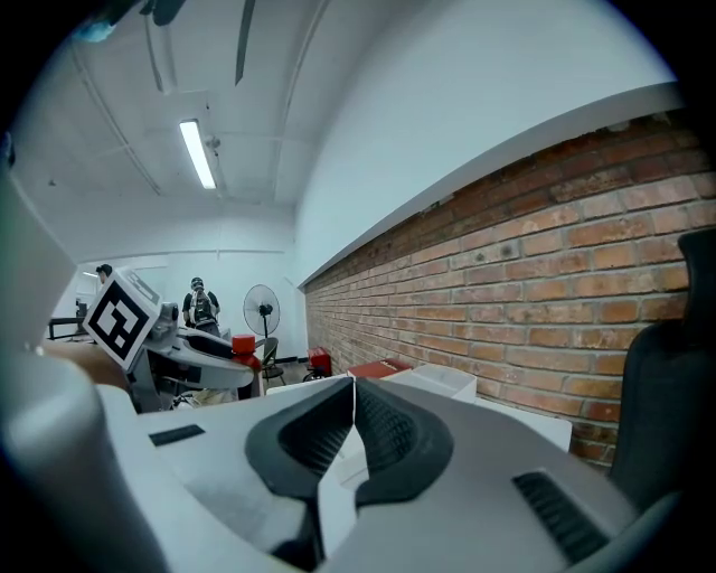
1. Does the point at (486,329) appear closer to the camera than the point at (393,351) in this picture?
yes
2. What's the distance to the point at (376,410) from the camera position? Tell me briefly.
Maybe 0.08 m.
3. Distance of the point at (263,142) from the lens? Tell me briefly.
That's 1.63 m.
